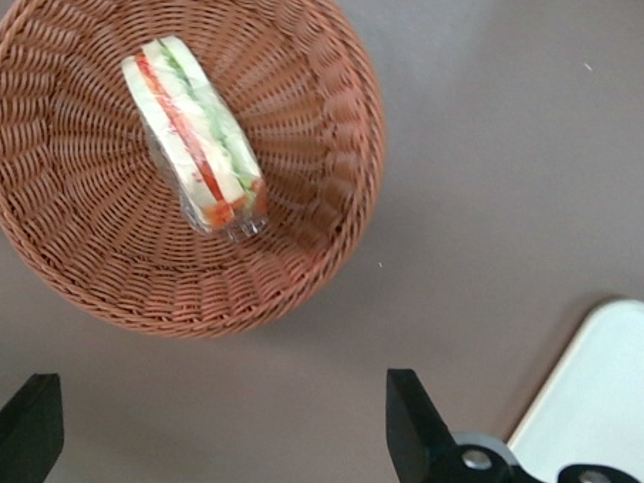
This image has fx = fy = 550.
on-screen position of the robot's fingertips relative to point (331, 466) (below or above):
Above.
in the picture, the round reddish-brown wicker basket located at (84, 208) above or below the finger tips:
Above.
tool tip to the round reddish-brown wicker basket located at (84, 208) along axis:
28.7 centimetres.
